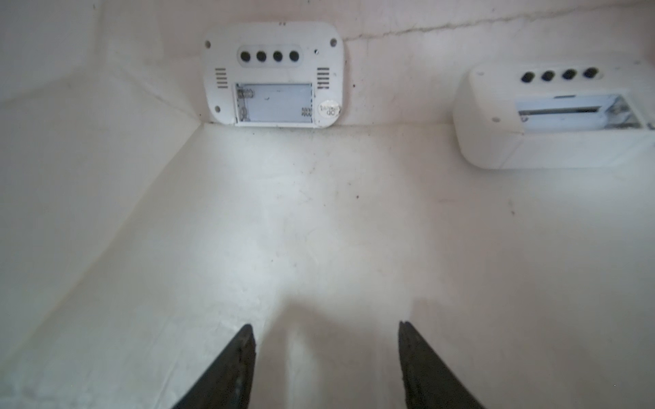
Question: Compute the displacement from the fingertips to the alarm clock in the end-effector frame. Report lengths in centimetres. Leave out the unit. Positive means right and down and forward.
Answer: (-3.6, -9.3, 11.7)

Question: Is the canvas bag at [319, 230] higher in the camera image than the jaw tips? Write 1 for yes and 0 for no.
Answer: 1

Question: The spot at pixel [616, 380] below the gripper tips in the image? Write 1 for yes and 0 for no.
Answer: 1

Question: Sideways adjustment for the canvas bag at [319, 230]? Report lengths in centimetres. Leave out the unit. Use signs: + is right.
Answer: -0.4

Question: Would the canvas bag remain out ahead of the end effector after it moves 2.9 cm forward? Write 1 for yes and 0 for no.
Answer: 1

